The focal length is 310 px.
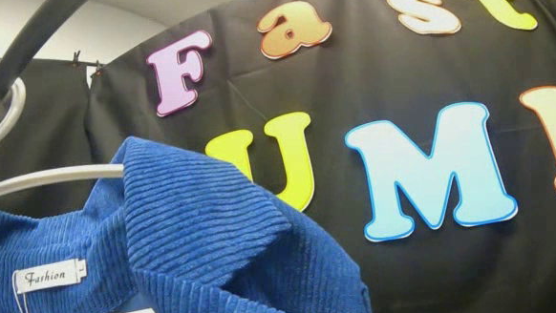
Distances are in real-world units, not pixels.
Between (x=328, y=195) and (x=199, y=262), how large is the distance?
64.0 cm

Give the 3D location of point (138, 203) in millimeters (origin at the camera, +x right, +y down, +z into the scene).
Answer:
(-57, 20, 114)

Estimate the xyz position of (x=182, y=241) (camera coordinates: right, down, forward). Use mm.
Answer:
(-36, 36, 107)

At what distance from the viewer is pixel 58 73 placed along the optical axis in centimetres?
114.5

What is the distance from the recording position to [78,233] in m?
0.151

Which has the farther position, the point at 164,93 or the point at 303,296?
the point at 164,93

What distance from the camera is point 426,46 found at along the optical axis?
0.710 meters

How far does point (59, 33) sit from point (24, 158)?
153.9 centimetres

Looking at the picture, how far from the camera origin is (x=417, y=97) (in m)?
0.694

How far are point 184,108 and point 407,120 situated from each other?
65.8 cm

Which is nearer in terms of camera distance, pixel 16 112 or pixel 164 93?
pixel 16 112

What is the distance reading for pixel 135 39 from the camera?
2.365m

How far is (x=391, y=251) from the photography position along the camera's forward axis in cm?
62.3

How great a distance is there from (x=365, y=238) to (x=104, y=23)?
2701mm

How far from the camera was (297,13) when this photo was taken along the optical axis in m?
0.872

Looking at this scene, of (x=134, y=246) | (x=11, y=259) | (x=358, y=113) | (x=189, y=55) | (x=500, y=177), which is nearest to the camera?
(x=134, y=246)

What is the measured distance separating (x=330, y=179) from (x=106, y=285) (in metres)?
0.636

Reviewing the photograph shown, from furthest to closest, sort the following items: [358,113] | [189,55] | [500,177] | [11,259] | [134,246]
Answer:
[189,55], [358,113], [500,177], [11,259], [134,246]

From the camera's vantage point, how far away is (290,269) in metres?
0.137

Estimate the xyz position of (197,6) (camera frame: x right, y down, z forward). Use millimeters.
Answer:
(-638, -1583, 2374)

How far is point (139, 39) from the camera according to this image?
7.855 ft

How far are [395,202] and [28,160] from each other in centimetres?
131.4

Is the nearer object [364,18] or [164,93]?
[364,18]
